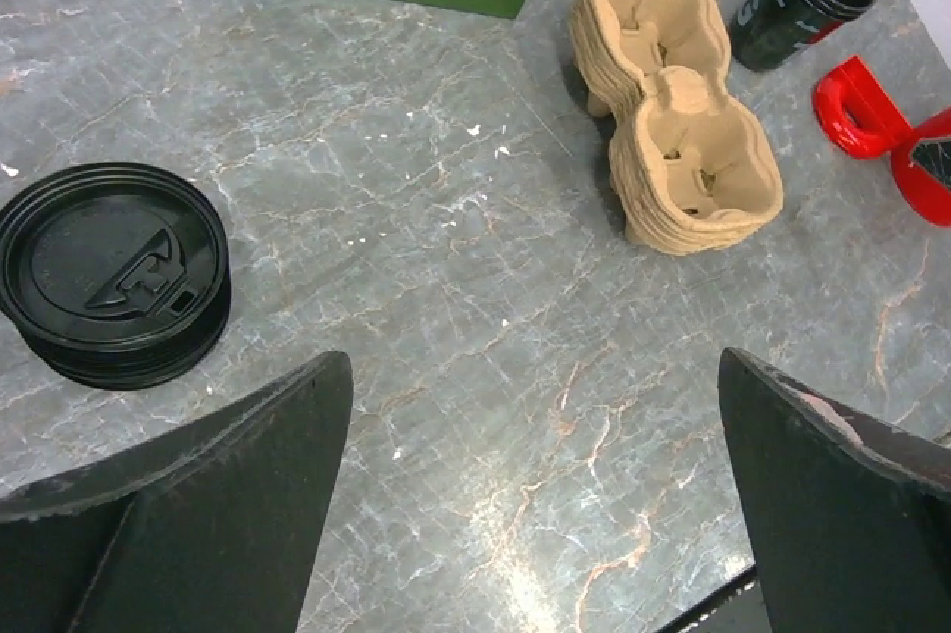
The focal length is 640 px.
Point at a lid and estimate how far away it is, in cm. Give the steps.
Pixel: (103, 254)
Endpoints: (106, 163), (106, 386)
Span in the image = 386 - 163 = 223 px
Real span ≈ 10.3 cm
Depth = focal length * real span / span in the image = 640 * 10.3 / 223 = 29.6 cm
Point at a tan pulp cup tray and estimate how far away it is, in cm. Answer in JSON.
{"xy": [693, 166], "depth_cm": 46.8}
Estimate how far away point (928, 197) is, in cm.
60.5
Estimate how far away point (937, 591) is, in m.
0.067
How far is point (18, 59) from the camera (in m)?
0.356
